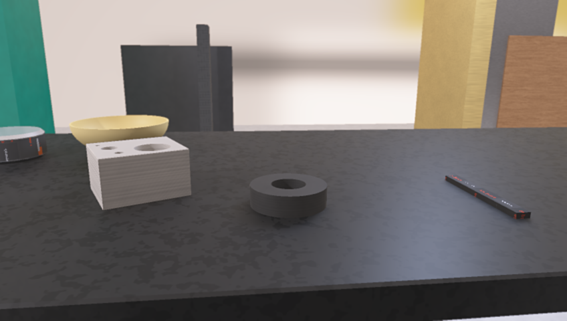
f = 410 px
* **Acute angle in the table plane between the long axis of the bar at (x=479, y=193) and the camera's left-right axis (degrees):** 82 deg
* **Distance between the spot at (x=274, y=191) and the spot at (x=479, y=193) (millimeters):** 200 mm
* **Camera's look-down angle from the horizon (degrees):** 14 deg
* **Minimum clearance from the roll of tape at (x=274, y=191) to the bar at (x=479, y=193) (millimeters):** 149 mm
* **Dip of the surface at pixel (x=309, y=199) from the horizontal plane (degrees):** 90 deg
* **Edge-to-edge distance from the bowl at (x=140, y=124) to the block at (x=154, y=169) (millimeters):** 89 mm
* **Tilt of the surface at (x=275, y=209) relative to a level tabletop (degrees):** 90 deg
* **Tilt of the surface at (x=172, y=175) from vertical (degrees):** 0 deg
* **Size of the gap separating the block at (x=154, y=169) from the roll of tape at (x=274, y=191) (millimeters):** 62 mm
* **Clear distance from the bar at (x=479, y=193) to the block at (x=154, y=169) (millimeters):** 274 mm
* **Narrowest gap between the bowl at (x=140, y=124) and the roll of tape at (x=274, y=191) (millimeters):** 208 mm
